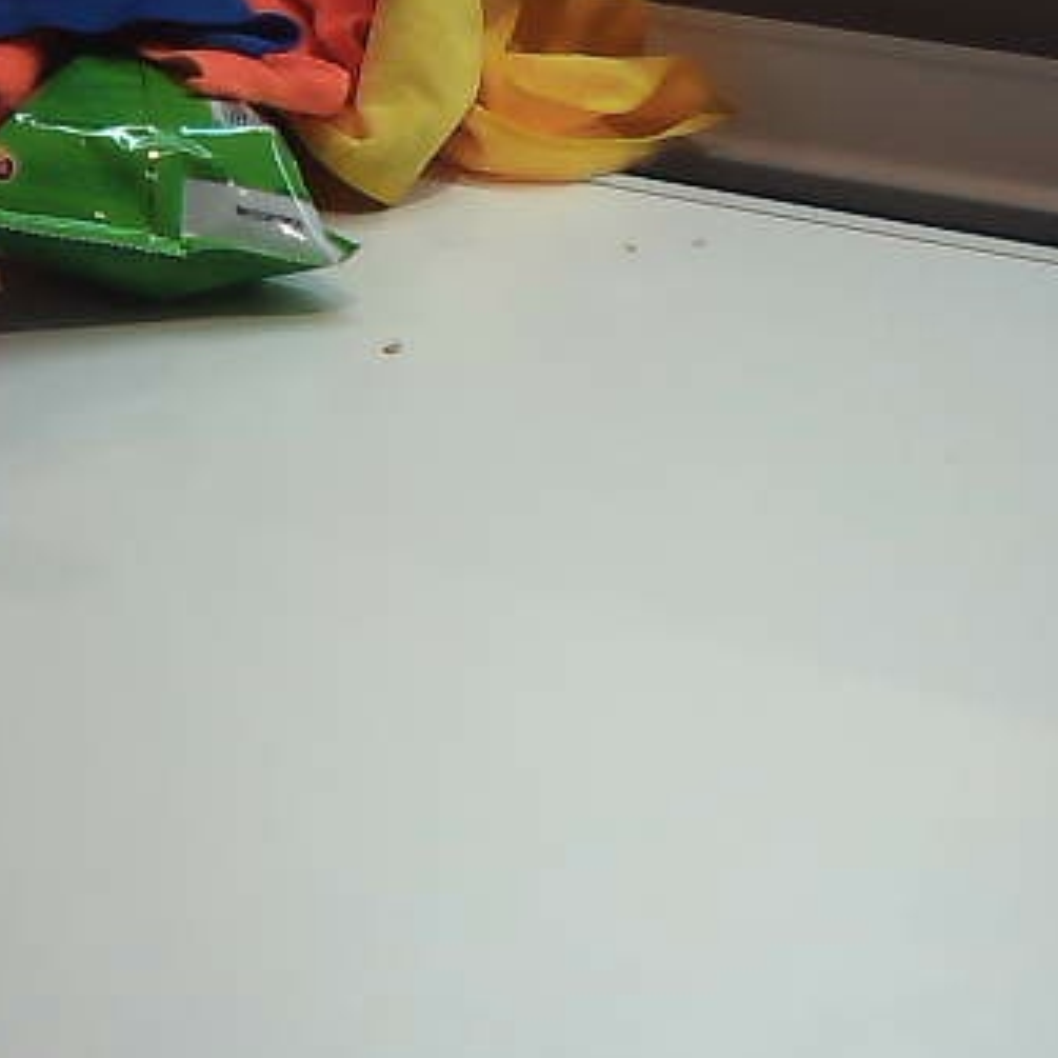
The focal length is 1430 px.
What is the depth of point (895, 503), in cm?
43.0
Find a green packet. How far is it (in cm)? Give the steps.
Position in the image: (156, 191)
Edges: (122, 289), (176, 84)
Apparent size = sqrt((176 - 122)**2 + (289 - 84)**2) = 212 px
Real size ~ 7.5 cm
Depth = focal length * real size / apparent size = 1430 * 7.5 / 212 = 50.6 cm
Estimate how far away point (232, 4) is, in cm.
54.6
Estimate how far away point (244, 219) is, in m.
0.49
